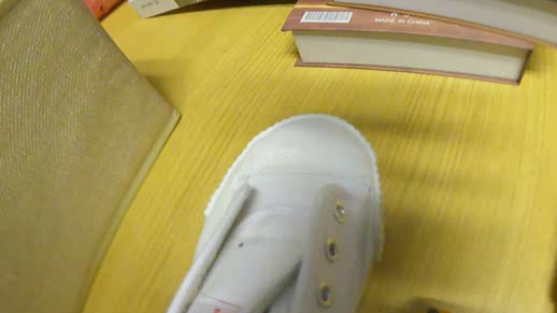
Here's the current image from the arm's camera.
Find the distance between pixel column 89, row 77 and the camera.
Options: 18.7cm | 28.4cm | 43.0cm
18.7cm

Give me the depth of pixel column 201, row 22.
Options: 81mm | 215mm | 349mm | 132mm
349mm

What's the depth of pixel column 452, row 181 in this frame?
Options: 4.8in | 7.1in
7.1in

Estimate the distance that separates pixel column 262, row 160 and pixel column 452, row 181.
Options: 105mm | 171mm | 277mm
105mm

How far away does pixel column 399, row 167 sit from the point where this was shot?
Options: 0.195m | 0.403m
0.195m

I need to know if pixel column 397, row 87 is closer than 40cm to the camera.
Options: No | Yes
Yes

